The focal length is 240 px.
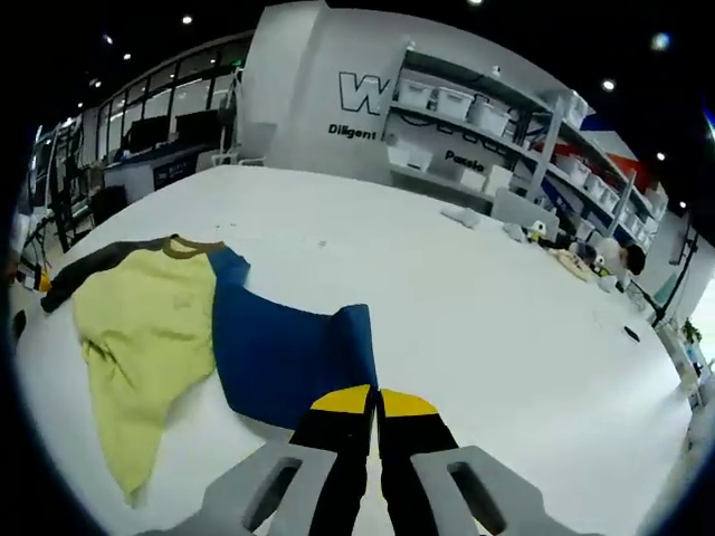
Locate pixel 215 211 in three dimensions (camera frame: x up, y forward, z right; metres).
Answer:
(0.162, 0.457, -0.370)

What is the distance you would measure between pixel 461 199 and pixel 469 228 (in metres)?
1.87

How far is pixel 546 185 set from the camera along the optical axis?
7.211 ft

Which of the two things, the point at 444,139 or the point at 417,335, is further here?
the point at 444,139

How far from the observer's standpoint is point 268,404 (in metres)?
0.17

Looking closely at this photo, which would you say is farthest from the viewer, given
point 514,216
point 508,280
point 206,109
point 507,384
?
point 206,109

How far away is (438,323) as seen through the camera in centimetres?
31.3

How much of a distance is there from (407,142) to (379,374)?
2.15 meters

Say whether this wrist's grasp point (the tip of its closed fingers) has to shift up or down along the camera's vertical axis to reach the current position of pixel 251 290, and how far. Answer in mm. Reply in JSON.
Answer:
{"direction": "up", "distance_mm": 40}

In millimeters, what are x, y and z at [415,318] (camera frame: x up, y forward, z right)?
(-53, 311, 60)

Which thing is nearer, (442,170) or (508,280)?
(508,280)

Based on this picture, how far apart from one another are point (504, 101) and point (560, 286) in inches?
95.04

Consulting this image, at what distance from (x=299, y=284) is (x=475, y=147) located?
261.5 centimetres

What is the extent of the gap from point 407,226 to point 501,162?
2412mm

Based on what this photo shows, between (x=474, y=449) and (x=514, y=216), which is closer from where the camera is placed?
(x=474, y=449)

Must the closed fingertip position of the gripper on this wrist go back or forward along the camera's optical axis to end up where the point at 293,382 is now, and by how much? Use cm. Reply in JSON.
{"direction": "forward", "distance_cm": 5.8}

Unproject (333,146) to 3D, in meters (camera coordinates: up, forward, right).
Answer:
(1.427, 2.229, -0.396)

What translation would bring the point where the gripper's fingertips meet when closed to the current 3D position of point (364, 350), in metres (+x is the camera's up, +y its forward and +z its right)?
(0.013, 0.011, -0.015)

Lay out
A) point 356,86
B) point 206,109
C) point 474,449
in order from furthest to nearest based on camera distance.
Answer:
point 206,109 → point 356,86 → point 474,449

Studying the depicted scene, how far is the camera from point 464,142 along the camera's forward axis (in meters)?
2.09

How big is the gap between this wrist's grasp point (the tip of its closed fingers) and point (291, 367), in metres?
0.11

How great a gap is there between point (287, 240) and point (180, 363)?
0.942ft

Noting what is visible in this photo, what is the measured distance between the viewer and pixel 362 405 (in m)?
0.09

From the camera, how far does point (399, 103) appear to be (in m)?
1.46

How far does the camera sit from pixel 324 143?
220.8cm

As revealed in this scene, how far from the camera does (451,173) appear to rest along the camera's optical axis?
230.1 centimetres

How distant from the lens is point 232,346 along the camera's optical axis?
0.669 ft
